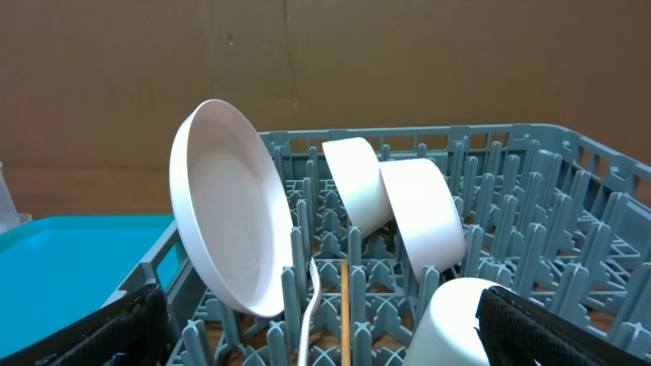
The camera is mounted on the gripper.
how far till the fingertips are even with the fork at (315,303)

0.137 metres

